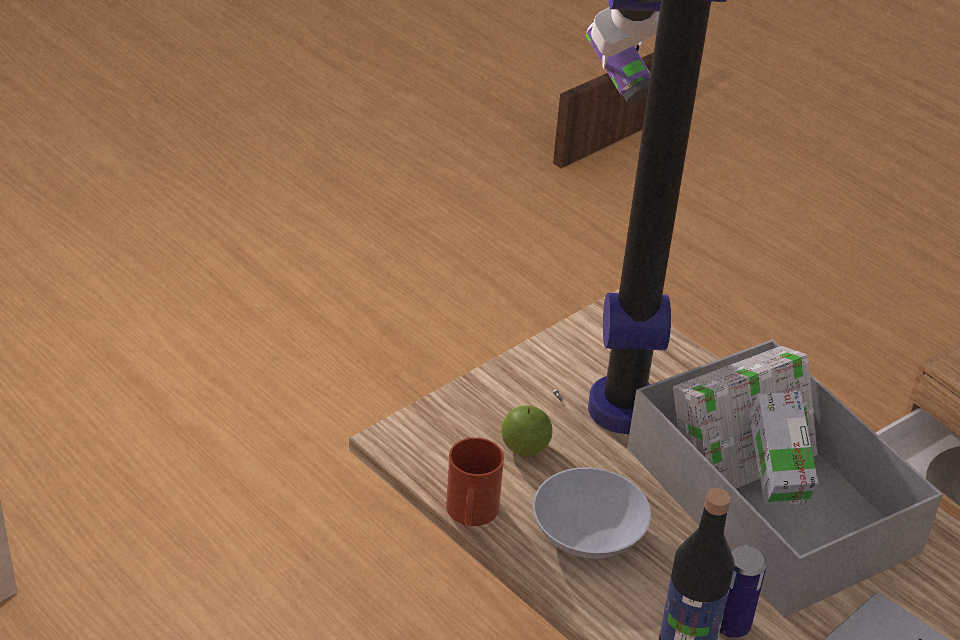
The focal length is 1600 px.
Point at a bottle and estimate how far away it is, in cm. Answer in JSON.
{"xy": [700, 577], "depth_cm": 200.5}
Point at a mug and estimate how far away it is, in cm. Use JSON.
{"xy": [474, 481], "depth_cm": 225.6}
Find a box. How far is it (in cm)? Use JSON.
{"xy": [783, 448], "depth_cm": 224.2}
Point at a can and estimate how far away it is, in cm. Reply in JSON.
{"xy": [743, 591], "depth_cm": 211.5}
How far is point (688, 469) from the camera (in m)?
2.32
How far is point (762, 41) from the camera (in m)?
5.26
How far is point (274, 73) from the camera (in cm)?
493.0
